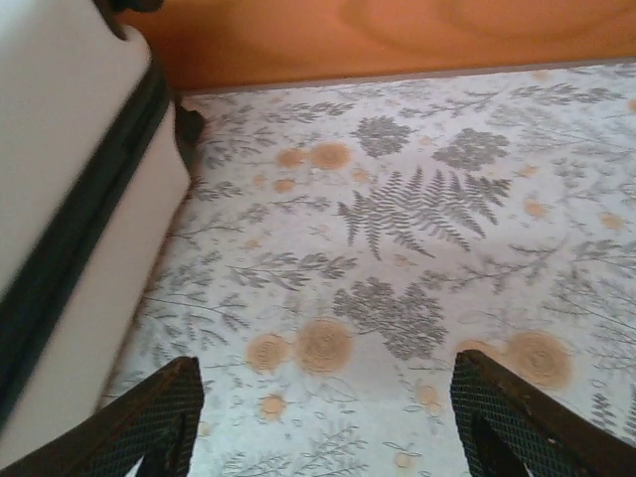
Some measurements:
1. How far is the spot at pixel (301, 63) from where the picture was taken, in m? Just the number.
0.479
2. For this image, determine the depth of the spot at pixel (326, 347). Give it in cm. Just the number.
27.8
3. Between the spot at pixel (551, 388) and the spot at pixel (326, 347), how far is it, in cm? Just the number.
14.8
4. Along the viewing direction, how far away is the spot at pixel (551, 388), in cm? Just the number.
24.6
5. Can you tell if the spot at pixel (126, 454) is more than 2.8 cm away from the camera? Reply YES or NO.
YES
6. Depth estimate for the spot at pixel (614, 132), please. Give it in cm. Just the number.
36.5
